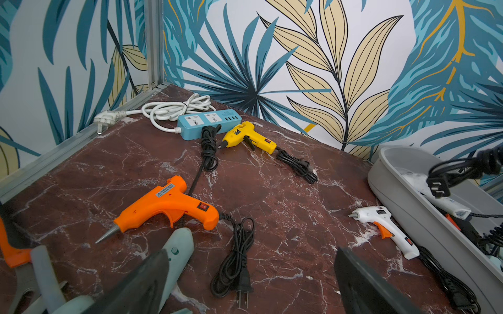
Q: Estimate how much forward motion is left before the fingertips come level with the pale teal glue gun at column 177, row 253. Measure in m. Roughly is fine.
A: around 0.08m
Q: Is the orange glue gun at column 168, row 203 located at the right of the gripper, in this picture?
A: no
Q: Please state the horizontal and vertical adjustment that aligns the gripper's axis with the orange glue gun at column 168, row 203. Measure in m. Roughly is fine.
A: 0.12m to the left and 0.09m down
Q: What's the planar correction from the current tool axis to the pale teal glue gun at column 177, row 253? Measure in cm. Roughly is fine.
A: 9cm to the left and 11cm down
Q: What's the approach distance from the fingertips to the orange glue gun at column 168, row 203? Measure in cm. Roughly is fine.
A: around 14cm
